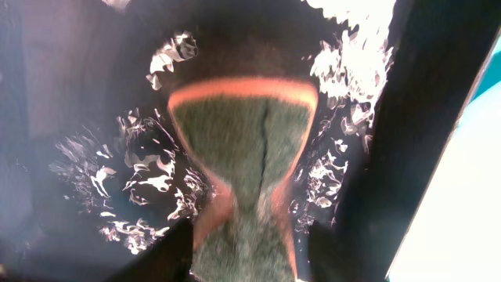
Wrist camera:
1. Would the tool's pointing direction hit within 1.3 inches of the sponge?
No.
